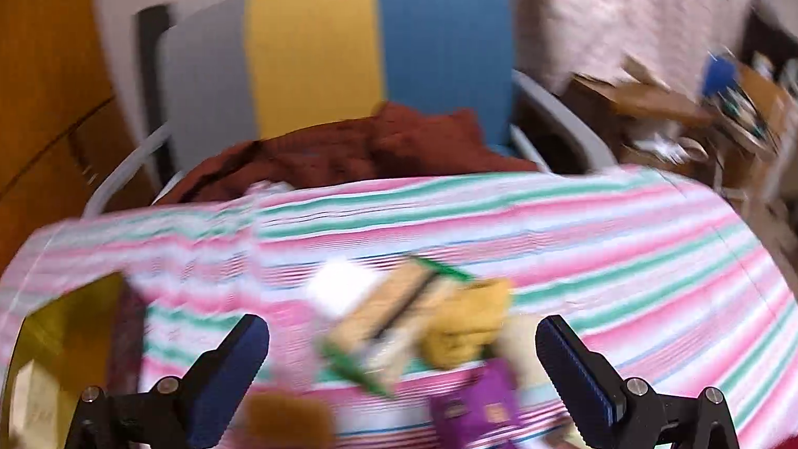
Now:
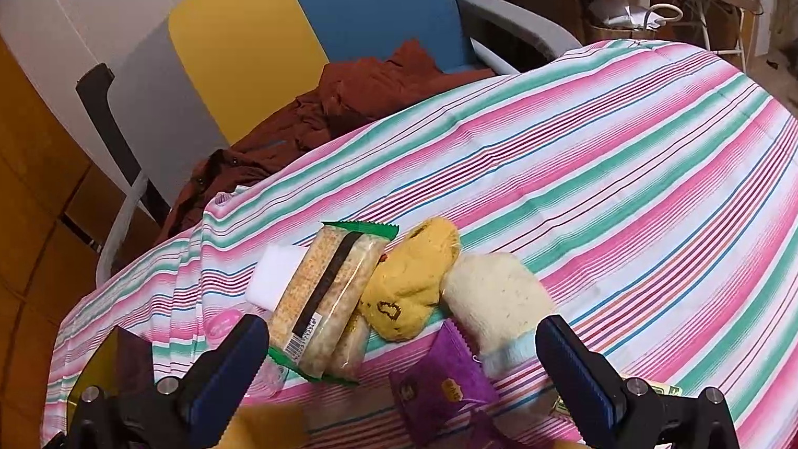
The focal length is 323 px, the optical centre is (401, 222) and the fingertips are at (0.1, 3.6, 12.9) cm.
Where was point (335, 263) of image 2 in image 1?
[415, 291]
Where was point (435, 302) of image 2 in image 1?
[485, 343]
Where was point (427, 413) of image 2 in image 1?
[467, 431]
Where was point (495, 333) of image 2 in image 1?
[529, 376]
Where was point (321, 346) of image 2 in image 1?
[388, 358]
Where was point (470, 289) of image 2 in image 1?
[510, 340]
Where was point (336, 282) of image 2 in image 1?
[411, 307]
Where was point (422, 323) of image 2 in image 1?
[468, 358]
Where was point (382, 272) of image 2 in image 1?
[449, 308]
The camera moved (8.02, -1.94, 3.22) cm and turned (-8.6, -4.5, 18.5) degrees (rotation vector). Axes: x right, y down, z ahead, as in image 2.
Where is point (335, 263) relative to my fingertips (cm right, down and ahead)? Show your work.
Match in image 1: (415, 291)
Lens distortion: small
Corrected for the turn = (415, 291) rotated by (8.6, 4.5, -18.5) degrees = (453, 231)
Disparity in x = 453 - 335 = 118 px
Pixels from centre = 453 - 401 = 52 px
Depth = (focal length * move right - pixels from centre * move ahead) / disparity = (323 * 8.02 - 52 * 3.22) / 118 = (2590.46 - 167.44) / 118 = 2423.02 / 118 = 20.5 cm
Right of the camera = (x - centre x) * depth / focal length = (335 - 401) * 20.5 / 323 = -4.2 cm
Down from the camera = (y - centre y) * depth / focal length = (263 - 222) * 20.5 / 323 = 2.6 cm
From the fingertips = (right, down, depth) - fingertips = (-4.2, 2.6, 20.5) - (0.1, 3.6, 12.9) = (-4.3, -1.0, 7.6) cm
If I closed now, would that point be between the fingertips? no
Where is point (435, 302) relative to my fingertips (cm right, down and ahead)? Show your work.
Match in image 1: (485, 343)
Lens distortion: too large to triangulate
Estimated depth ≈ 19.2 cm
Right of the camera ≈ 2.1 cm
Down from the camera ≈ 4.9 cm
From the fingertips = (right, down, depth) - fingertips = (2.1, 4.9, 19.2) - (0.1, 3.6, 12.9) = (2.0, 1.3, 6.3) cm
If I closed now, would that point be between the fingertips? no
